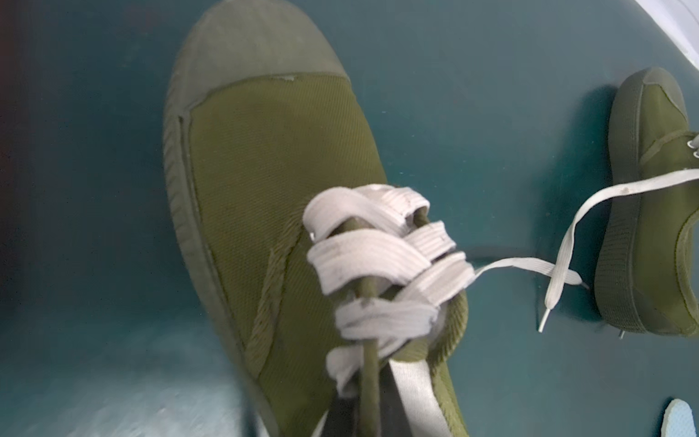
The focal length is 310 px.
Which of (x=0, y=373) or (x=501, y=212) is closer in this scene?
(x=0, y=373)

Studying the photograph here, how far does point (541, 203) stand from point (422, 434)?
232mm

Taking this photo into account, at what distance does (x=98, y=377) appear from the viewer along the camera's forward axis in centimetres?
13.5

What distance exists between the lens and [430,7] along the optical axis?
0.735 ft

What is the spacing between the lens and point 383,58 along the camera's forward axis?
204 millimetres

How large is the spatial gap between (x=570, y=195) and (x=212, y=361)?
1.025 feet

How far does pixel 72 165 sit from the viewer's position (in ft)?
0.44

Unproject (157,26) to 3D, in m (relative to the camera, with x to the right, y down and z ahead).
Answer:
(-0.093, -0.088, 0.150)

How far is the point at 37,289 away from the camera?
0.423 feet

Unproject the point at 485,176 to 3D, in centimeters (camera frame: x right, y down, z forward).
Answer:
(10.7, -3.1, 23.5)

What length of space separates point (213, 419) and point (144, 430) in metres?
0.03

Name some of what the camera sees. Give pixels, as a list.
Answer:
- loose white laces (368, 253)

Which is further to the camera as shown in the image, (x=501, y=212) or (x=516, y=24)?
(x=516, y=24)

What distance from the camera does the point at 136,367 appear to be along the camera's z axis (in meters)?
0.14

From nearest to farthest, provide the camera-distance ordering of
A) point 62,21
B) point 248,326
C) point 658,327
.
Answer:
point 248,326 → point 62,21 → point 658,327

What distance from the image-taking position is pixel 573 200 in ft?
0.92

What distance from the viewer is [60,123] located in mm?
134

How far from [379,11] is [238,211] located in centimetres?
16.8
